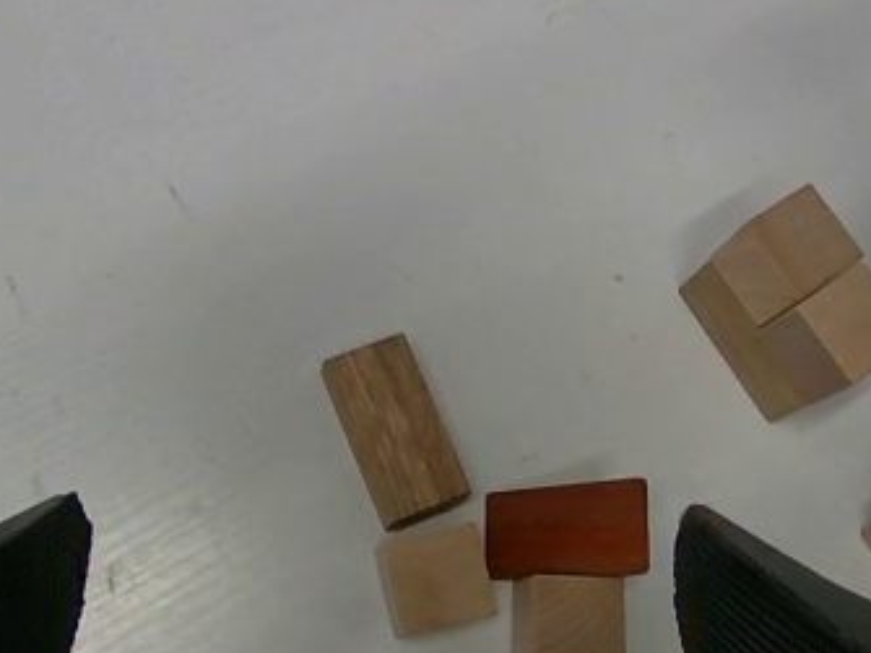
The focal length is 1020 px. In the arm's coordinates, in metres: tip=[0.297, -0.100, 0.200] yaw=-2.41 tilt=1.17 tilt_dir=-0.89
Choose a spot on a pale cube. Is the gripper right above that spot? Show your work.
Pale cube: at (435, 578)
Going straight down, the gripper lands at: (333, 612)
Gap right in the picture ≈ 0.029 m
Gap up in the picture ≈ 0.009 m
Picture right, in the arm's axes = (cos(yaw), sin(yaw)) = (cos(-2.41), sin(-2.41)) = (-0.744, -0.668)
Picture up, in the arm's axes = (-sin(yaw), cos(yaw)) = (0.668, -0.744)
Move = gap right * picture right + gap up * picture up = 0.029 * (-0.744, -0.668) + 0.009 * (0.668, -0.744) = (-0.016, -0.026) m
Target = tip + move = (0.297, -0.100) + (-0.016, -0.026) = (0.281, -0.126) m
Distance to move = sqrt((-0.016)^2 + (-0.026)^2) = 0.031 m
Lined up (within 0.02 m)? 0.031 >= 0.02, so no
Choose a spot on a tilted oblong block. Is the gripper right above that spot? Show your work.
Tilted oblong block: at (396, 430)
Going straight down, the gripper lands at: (333, 612)
Gap right in the picture ≈ 0.018 m
Gap up in the picture ≈ 0.058 m
Picture right, in the arm's axes = (cos(yaw), sin(yaw)) = (cos(-2.41), sin(-2.41)) = (-0.744, -0.668)
Picture up, in the arm's axes = (-sin(yaw), cos(yaw)) = (0.668, -0.744)
Move = gap right * picture right + gap up * picture up = 0.018 * (-0.744, -0.668) + 0.058 * (0.668, -0.744) = (0.025, -0.055) m
Target = tip + move = (0.297, -0.100) + (0.025, -0.055) = (0.322, -0.155) m
Distance to move = sqrt(0.025^2 + (-0.055)^2) = 0.060 m
Lined up (within 0.02 m)? 0.060 >= 0.02, so no
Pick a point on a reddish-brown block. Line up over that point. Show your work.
Reddish-brown block: at (568, 529)
Going straight down, the gripper lands at: (333, 612)
Gap right in the picture ≈ 0.073 m
Gap up in the picture ≈ 0.026 m
Picture right, in the arm's axes = (cos(yaw), sin(yaw)) = (cos(-2.41), sin(-2.41)) = (-0.744, -0.668)
Picture up, in the arm's axes = (-sin(yaw), cos(yaw)) = (0.668, -0.744)
Move = gap right * picture right + gap up * picture up = 0.073 * (-0.744, -0.668) + 0.026 * (0.668, -0.744) = (-0.037, -0.068) m
Target = tip + move = (0.297, -0.100) + (-0.037, -0.068) = (0.260, -0.168) m
Distance to move = sqrt((-0.037)^2 + (-0.068)^2) = 0.077 m
Already lined up (within 0.02 m)? 0.077 >= 0.02, so no
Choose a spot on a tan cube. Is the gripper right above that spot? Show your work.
Tan cube: at (570, 623)
Going straight down, the gripper lands at: (333, 612)
Gap right in the picture ≈ 0.072 m
Gap up in the picture ≈ -0.004 m
Picture right, in the arm's axes = (cos(yaw), sin(yaw)) = (cos(-2.41), sin(-2.41)) = (-0.744, -0.668)
Picture up, in the arm's axes = (-sin(yaw), cos(yaw)) = (0.668, -0.744)
Move = gap right * picture right + gap up * picture up = 0.072 * (-0.744, -0.668) + (-0.004) * (0.668, -0.744) = (-0.056, -0.045) m
Target = tip + move = (0.297, -0.100) + (-0.056, -0.045) = (0.241, -0.145) m
Distance to move = sqrt((-0.056)^2 + (-0.045)^2) = 0.072 m
Lined up (within 0.02 m)? 0.072 >= 0.02, so no
